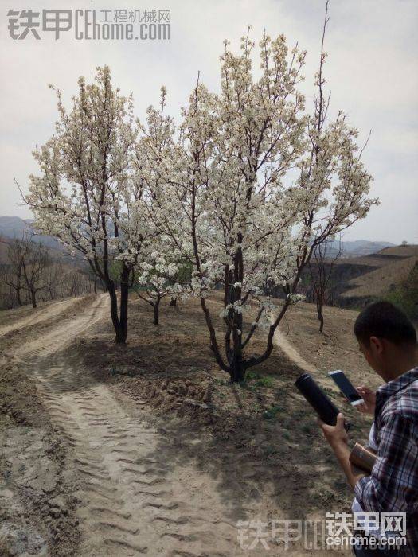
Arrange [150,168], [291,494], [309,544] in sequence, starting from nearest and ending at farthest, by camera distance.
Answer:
[309,544] < [291,494] < [150,168]

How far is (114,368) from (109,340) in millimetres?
3752

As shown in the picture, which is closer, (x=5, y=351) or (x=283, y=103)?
(x=283, y=103)

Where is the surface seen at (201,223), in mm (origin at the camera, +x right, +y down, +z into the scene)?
(-200, -1368, 8633)

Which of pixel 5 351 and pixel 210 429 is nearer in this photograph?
pixel 210 429

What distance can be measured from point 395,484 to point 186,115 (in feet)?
23.3

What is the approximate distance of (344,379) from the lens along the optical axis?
9.64 ft

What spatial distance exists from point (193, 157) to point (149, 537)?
640cm

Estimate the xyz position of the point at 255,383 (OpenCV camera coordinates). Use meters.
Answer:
(1.18, 2.65, 8.66)

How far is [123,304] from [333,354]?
8.52 metres

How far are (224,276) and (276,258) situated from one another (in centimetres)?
133

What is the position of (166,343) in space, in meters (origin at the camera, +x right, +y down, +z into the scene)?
(-1.58, 2.43, 12.88)

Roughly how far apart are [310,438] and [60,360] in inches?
348

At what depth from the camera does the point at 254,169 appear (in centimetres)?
748

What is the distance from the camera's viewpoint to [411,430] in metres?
1.71

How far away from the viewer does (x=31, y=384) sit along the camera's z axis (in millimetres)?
8734

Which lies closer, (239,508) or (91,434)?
(239,508)

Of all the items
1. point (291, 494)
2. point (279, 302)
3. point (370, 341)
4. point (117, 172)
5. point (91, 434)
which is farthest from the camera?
point (279, 302)

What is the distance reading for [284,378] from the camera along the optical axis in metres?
9.53

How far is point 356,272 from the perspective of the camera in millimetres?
71125

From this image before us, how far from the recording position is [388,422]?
5.83 ft

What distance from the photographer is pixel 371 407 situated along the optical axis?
2977 millimetres

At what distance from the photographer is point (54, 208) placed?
10.4 m
